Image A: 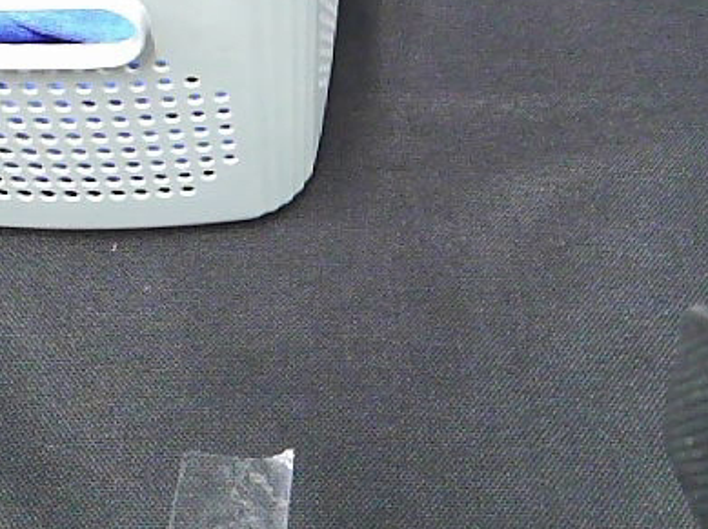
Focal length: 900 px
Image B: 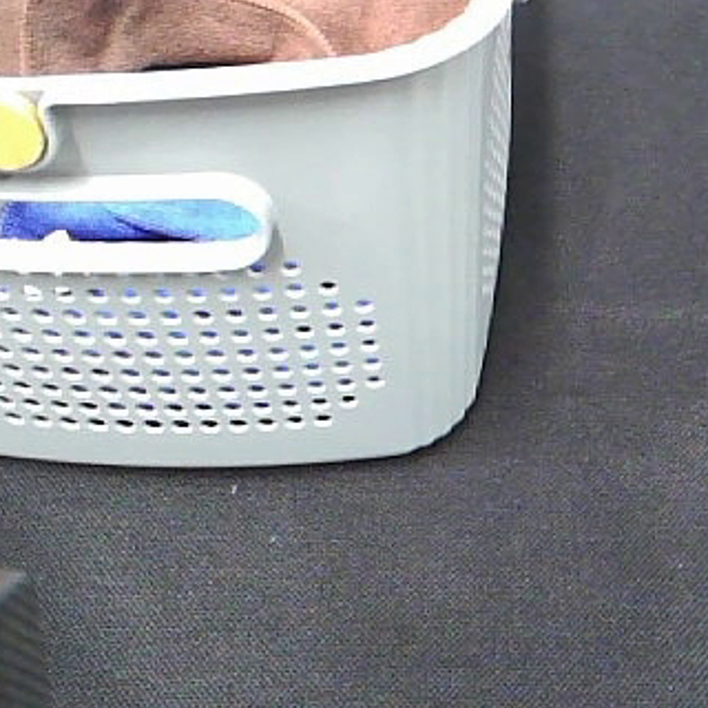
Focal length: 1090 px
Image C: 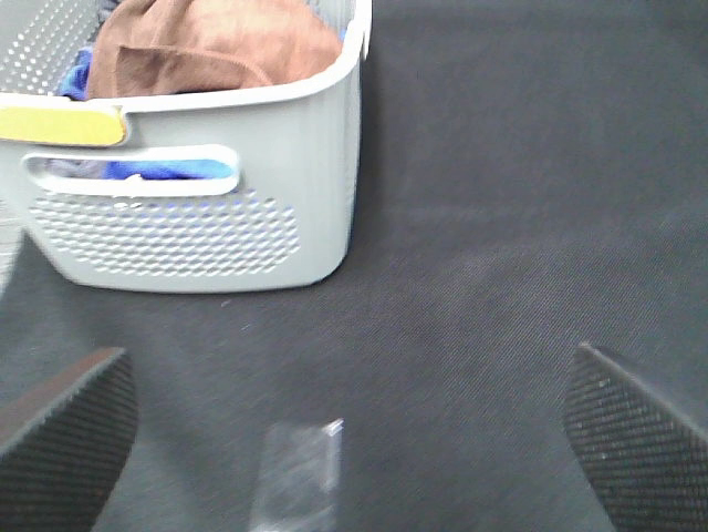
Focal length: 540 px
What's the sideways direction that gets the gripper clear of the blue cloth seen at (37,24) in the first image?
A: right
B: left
A
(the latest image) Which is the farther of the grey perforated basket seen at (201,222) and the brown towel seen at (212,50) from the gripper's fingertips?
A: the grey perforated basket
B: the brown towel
B
